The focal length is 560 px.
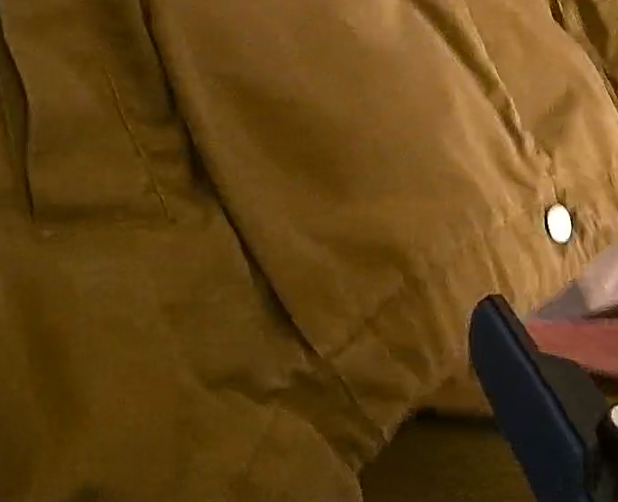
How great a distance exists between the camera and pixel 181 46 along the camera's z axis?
0.441 ft

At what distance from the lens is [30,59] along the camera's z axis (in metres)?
0.116

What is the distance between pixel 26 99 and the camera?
114 millimetres

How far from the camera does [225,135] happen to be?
137 mm

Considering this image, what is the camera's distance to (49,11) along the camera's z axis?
122 mm

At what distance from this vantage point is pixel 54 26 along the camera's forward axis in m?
0.122

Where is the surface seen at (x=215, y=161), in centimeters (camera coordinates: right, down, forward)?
(-2.3, -2.2, 13.5)

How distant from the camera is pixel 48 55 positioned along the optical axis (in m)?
0.119

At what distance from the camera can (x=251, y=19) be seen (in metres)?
0.143

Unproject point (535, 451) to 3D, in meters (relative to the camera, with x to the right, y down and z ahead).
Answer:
(0.038, 0.035, 0.084)

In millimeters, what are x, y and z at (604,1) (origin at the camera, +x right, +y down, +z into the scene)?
(212, -165, 319)

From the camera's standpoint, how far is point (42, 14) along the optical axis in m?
0.121
